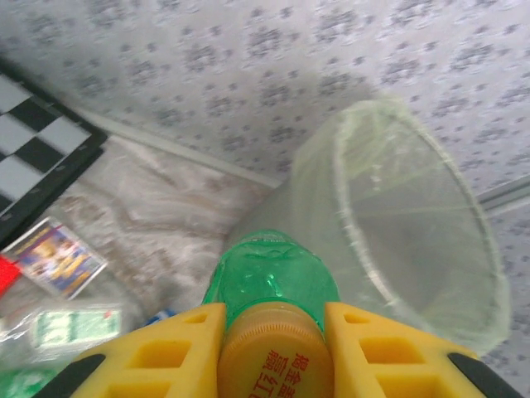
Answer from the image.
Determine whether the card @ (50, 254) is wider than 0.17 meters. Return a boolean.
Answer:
False
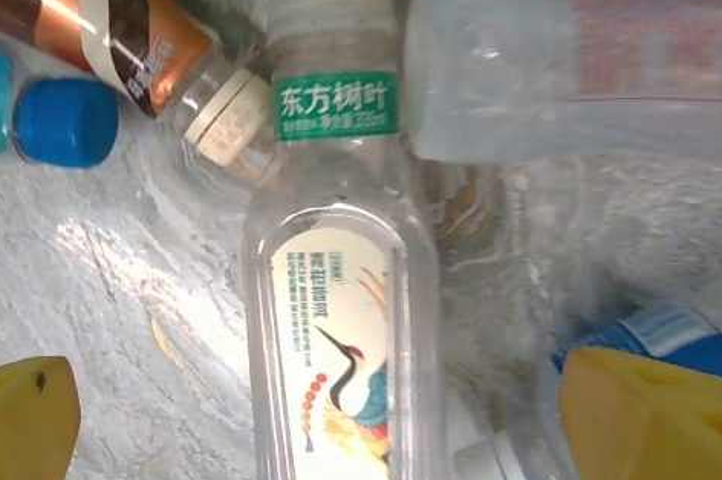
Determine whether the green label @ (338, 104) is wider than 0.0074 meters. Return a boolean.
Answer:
True
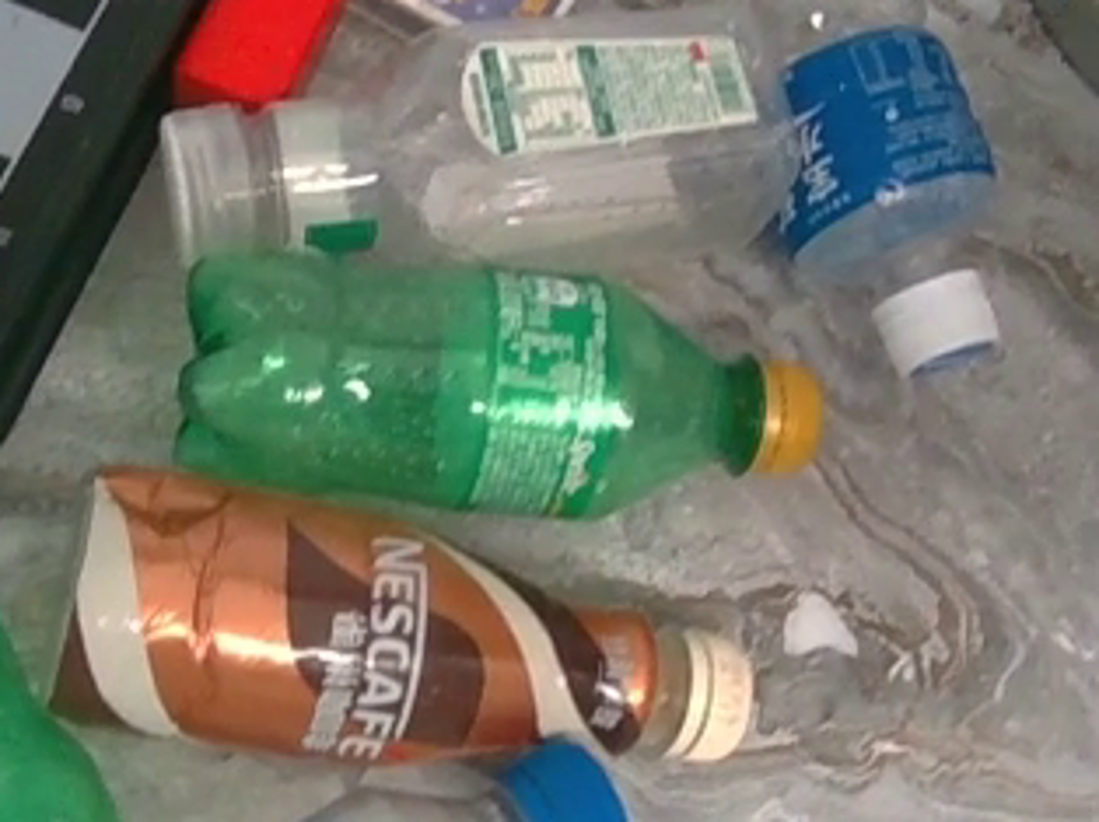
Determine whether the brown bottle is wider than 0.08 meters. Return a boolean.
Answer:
False
